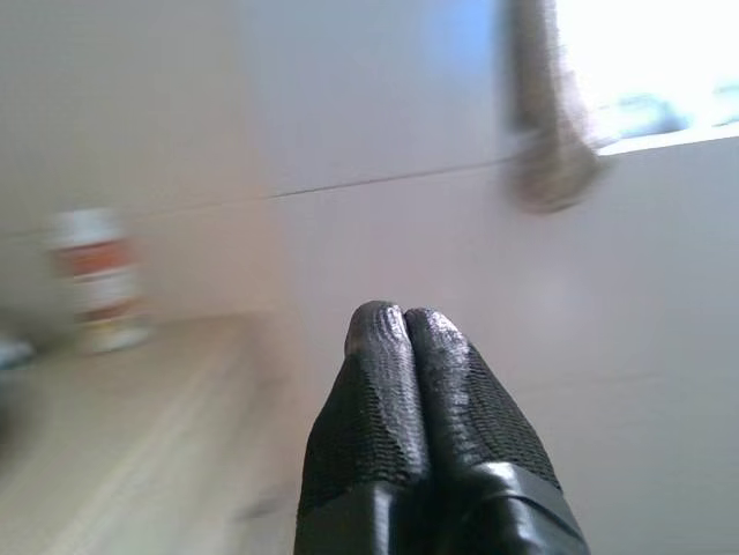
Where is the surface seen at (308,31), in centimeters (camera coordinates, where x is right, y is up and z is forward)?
(-5.4, 20.8, 39.0)

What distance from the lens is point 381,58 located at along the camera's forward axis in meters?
0.388

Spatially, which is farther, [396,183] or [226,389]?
[396,183]

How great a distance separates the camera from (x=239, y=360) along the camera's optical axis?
0.384 metres

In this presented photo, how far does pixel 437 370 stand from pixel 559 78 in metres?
0.369

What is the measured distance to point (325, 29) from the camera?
15.28 inches

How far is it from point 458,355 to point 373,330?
15 mm

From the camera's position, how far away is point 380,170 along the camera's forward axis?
1.359 ft

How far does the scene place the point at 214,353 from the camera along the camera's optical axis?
38.0cm

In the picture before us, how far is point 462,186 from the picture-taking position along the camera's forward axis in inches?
16.08

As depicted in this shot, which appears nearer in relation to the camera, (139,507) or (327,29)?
(139,507)

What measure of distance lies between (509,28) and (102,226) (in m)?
0.381

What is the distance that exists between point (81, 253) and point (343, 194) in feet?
0.760

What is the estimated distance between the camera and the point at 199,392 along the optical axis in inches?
12.52

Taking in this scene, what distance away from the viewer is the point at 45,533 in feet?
0.673

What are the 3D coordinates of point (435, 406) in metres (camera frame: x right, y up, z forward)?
(0.009, -0.017, 0.063)

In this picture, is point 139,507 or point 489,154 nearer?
point 139,507

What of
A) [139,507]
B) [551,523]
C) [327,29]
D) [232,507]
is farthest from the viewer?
[327,29]

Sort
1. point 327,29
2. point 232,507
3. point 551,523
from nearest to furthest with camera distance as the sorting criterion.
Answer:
point 551,523
point 232,507
point 327,29

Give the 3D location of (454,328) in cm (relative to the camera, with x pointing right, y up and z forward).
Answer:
(1.4, -0.9, 8.1)

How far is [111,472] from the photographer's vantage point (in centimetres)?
24.0

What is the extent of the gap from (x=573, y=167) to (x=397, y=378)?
345mm

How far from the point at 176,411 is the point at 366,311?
0.835ft
